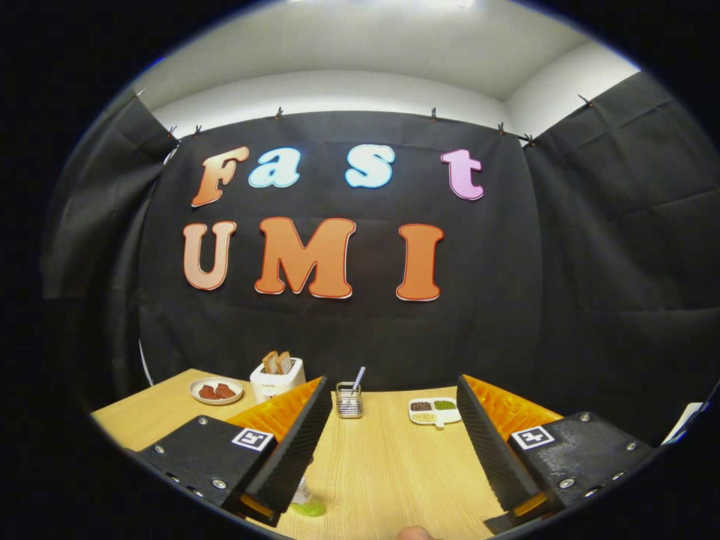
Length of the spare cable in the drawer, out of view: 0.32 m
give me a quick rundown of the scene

A two-jaw gripper is held over a light wooden table with a plate of food, a toaster, a small wire holder and a divided dish on it. Behind the table is black fabric with big colorful letters reading "Fast UMI".

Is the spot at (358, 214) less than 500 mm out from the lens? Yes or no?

no

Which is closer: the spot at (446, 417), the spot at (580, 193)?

the spot at (446, 417)

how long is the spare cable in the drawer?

0.32 m

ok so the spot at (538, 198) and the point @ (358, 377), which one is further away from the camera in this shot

the spot at (538, 198)

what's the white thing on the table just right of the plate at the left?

It's a white toaster with slices of bread sticking out of the top.

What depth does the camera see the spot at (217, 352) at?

821 mm

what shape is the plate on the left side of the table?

Round, looks oval from here

